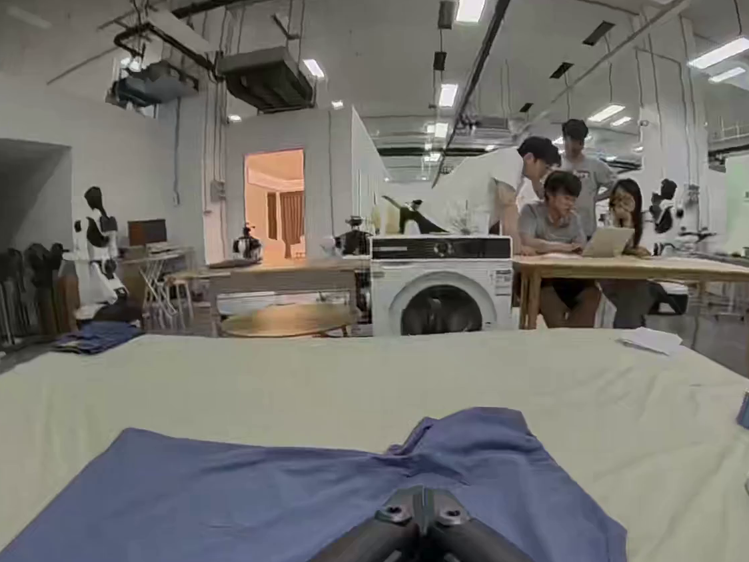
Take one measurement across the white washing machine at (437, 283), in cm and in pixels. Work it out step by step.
Actual size ≈ 58.1 cm
Edge pixels: (371, 286), (512, 280)
Size in pixels = √((512 - 371)² + (286 - 280)²) = 141 px
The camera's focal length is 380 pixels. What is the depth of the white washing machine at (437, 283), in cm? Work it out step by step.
Distance from the camera = focal length · actual size / size in pixels = 380 · 58.1 / 141 = 156.6 cm
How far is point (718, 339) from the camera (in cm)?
284.3
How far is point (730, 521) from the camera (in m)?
0.30
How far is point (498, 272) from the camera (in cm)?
152.5
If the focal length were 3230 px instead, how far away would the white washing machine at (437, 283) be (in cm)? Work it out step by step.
Distance from the camera = focal length · actual size / size in pixels = 3230 · 58.1 / 141 = 1330.9 cm
